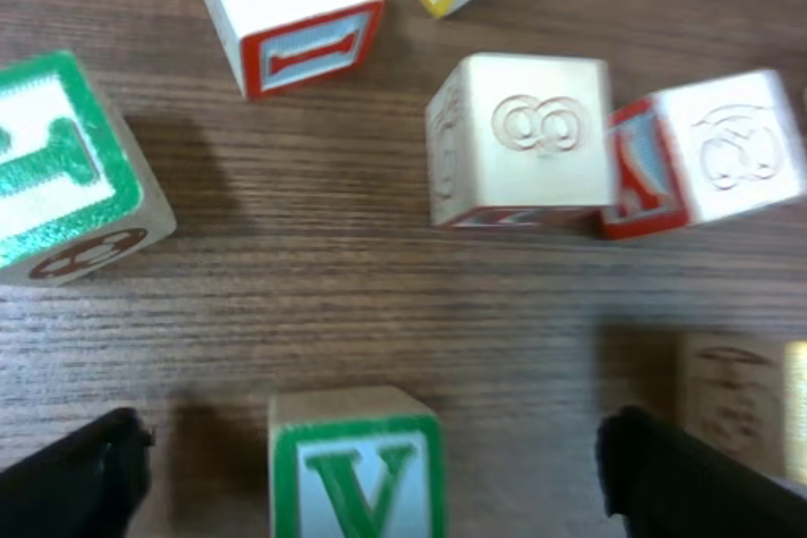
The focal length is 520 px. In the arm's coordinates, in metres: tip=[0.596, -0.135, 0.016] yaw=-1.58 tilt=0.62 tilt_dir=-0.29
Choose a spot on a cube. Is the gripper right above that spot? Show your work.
Cube: pixel (356, 448)
Going straight down, the gripper lands at: (375, 436)
Offset right in the image ≈ -0.006 m
Offset up in the image ≈ 0.000 m
Image right, in the arm's axes = (cos(yaw), sin(yaw)) = (cos(-1.58), sin(-1.58)) = (-0.009, -1.000)
Image up, in the arm's axes = (-sin(yaw), cos(yaw)) = (1.000, -0.009)
Move = offset right × image right + offset up × image up = -0.006 × (-0.009, -1.000) + 0.000 × (1.000, -0.009) = (0.000, 0.006) m
Goal = tip + move = (0.596, -0.135) + (0.000, 0.006) = (0.596, -0.129) m
Distance to move = √(0.000² + 0.006²) = 0.006 m
Lined up (within 0.02 m)? 0.006 < 0.02, so yes
